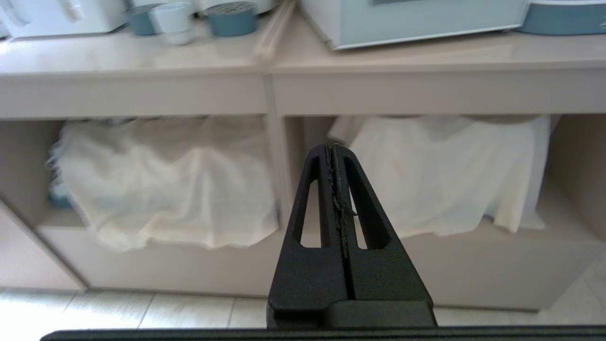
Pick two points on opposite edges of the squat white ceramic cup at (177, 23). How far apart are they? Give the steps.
Physical span ≈ 8.1 cm
Edge pixels: (154, 25), (192, 22)
Span in the image = sqrt((192 - 154)^2 + (25 - 22)^2) = 38 px
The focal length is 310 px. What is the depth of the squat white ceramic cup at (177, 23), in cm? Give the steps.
Distance from the camera = focal length * physical span / span in the image = 310 * 8.1 / 38 = 66.1 cm
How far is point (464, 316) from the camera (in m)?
1.048
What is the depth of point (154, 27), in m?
0.742
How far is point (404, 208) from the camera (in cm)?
82.7
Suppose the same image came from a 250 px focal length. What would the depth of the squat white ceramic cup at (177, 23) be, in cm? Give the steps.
Distance from the camera = focal length * physical span / span in the image = 250 * 8.1 / 38 = 53.3 cm
